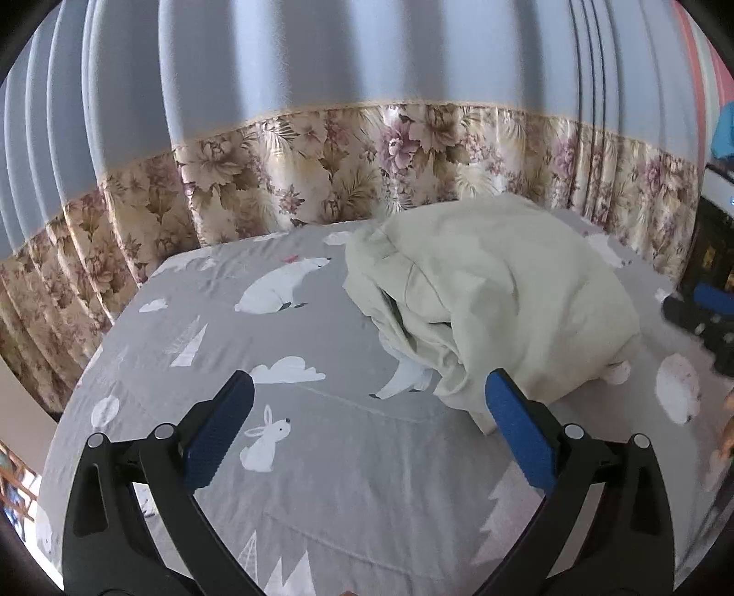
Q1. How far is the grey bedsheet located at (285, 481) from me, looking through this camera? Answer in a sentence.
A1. The depth of the grey bedsheet located at (285, 481) is 176 mm.

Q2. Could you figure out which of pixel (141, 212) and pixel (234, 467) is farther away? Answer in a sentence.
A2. Of pixel (141, 212) and pixel (234, 467), the one farther from the camera is pixel (141, 212).

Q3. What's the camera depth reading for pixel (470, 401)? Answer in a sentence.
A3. In this image, the depth of pixel (470, 401) is roughly 165 mm.

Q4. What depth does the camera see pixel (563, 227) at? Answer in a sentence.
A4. The distance between the lens and pixel (563, 227) is 239 mm.

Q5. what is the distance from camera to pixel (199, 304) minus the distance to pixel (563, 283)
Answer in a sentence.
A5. Relative to pixel (563, 283), pixel (199, 304) is further back by 200 mm.

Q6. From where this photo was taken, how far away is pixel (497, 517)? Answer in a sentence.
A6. In this image, the depth of pixel (497, 517) is roughly 135 mm.

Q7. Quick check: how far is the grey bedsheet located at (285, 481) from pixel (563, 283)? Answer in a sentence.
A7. The distance from the grey bedsheet located at (285, 481) to pixel (563, 283) is 262 mm.

